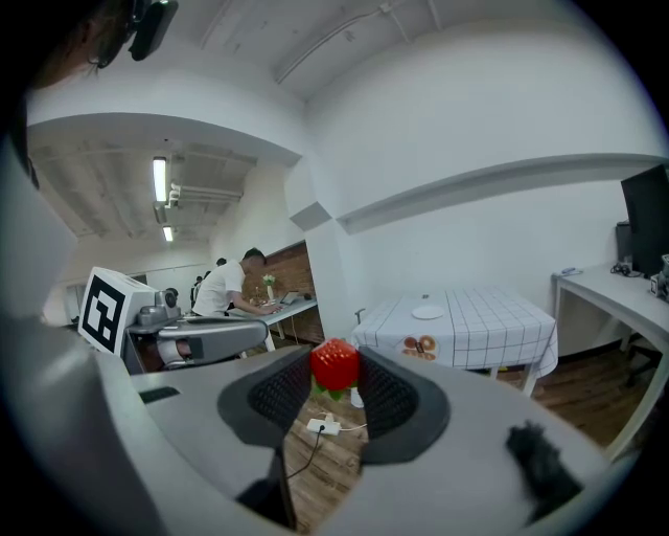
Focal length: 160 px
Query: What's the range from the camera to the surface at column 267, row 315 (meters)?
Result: 1.20 metres
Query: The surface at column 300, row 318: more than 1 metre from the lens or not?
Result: yep
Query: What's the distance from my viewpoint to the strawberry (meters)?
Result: 0.10 metres
